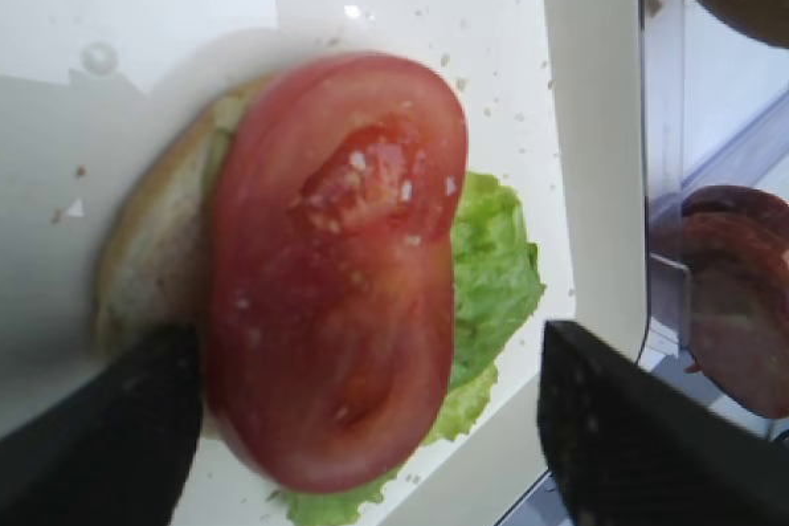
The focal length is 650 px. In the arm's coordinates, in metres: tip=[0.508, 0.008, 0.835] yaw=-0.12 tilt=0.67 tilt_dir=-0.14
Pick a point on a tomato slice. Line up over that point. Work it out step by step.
Tomato slice: at (340, 269)
Going straight down, the gripper lands at: (330, 338)
Gap right in the image ≈ 0.006 m
Gap up in the image ≈ 0.012 m
Image right, in the arm's axes = (cos(yaw), sin(yaw)) = (cos(-0.12), sin(-0.12)) = (0.993, -0.120)
Image up, in the arm's axes = (-sin(yaw), cos(yaw)) = (0.120, 0.993)
Move = gap right × image right + gap up × image up = 0.006 × (0.993, -0.120) + 0.012 × (0.120, 0.993) = (0.007, 0.011) m
Goal = tip + move = (0.508, 0.008) + (0.007, 0.011) = (0.515, 0.019) m
Length of the move = √(0.007² + 0.011²) = 0.013 m
Lined up before the move (within 0.02 m)? 0.013 < 0.02, so yes
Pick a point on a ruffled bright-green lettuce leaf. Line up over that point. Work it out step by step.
Ruffled bright-green lettuce leaf: at (491, 269)
Going straight down, the gripper lands at: (330, 338)
Gap right in the image ≈ 0.055 m
Gap up in the image ≈ -0.004 m
Image right, in the arm's axes = (cos(yaw), sin(yaw)) = (cos(-0.12), sin(-0.12)) = (0.993, -0.120)
Image up, in the arm's axes = (-sin(yaw), cos(yaw)) = (0.120, 0.993)
Move = gap right × image right + gap up × image up = 0.055 × (0.993, -0.120) + (-0.004) × (0.120, 0.993) = (0.054, -0.011) m
Goal = tip + move = (0.508, 0.008) + (0.054, -0.011) = (0.562, -0.003) m
Length of the move = √(0.054² + (-0.011)²) = 0.055 m
Lined up before the move (within 0.02 m)? 0.055 ≥ 0.02, so no
